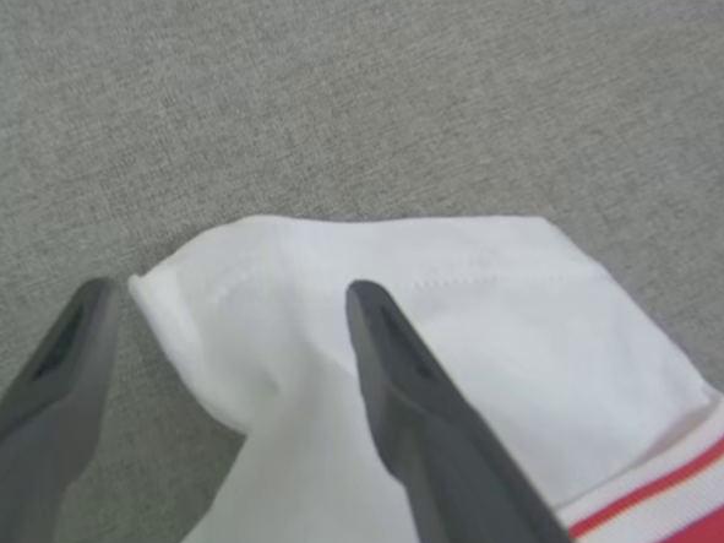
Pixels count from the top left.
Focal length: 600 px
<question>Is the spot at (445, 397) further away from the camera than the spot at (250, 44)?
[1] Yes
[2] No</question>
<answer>2</answer>
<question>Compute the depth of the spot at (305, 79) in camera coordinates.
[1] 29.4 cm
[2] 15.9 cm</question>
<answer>2</answer>
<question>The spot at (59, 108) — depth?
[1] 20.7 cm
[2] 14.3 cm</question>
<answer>2</answer>
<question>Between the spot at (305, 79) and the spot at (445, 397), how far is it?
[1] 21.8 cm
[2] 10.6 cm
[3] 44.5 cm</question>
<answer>2</answer>
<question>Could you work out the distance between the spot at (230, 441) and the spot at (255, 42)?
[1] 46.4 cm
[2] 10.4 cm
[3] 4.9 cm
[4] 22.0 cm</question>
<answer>2</answer>
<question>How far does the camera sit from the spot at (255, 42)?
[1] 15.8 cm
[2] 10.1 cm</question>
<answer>1</answer>
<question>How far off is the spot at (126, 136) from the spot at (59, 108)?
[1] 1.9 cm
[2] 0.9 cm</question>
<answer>1</answer>
